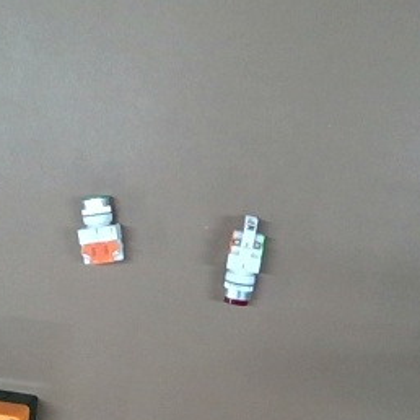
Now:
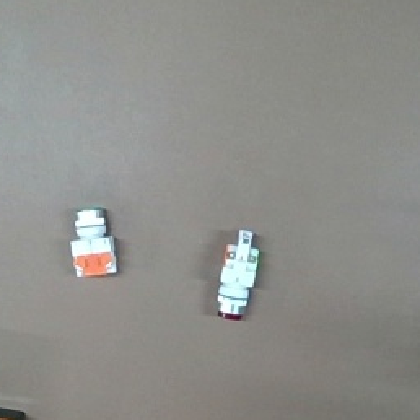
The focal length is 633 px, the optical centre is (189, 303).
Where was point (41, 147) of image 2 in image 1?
[47, 135]
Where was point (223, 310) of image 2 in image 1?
[230, 296]
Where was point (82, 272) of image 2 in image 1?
[90, 260]
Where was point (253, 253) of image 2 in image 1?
[258, 239]
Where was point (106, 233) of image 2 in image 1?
[113, 221]
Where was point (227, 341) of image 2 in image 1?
[234, 326]
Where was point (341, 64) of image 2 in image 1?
[347, 45]
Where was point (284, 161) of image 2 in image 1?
[289, 146]
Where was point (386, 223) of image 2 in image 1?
[393, 207]
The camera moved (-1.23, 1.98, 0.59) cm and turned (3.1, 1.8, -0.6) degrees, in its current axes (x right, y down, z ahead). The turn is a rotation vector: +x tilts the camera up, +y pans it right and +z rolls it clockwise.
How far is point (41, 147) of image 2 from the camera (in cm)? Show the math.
Same point in image 1: (47, 135)
Lens distortion: small
Corrected for the turn = (47, 135) rotated by (-3.1, -1.8, 0.6) degrees = (30, 169)
Parallax in y = 169 - 147 = 22 px
Pixels from centre = 169 - 303 = -134 px
Depth = (focal length · move down - pixels from centre · move ahead) / parallax = (633 · 1.98 - (-134) · 0.59) / 22 = (1253.34 - (-79.06)) / 22 = 1332.4 / 22 = 60.6 cm
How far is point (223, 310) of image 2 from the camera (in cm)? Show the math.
Same point in image 1: (230, 296)
Lens distortion: small
Corrected for the turn = (230, 296) rotated by (-3.1, -1.8, 0.6) degrees = (210, 331)
Parallax in y = 331 - 310 = 21 px
Pixels from centre = 331 - 303 = 28 px
Depth = (focal length · move down - pixels from centre · move ahead) / parallax = (633 · 1.98 - 28 · 0.59) / 21 = (1253.34 - 16.52) / 21 = 1236.82 / 21 = 58.9 cm
